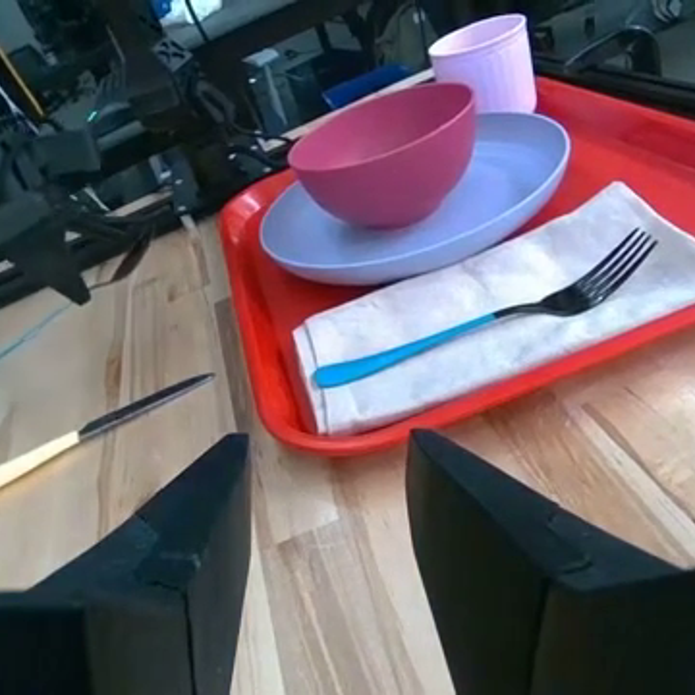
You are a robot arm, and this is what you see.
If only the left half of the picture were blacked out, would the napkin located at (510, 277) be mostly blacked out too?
No
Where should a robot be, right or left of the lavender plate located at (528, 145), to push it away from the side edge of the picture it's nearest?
Right
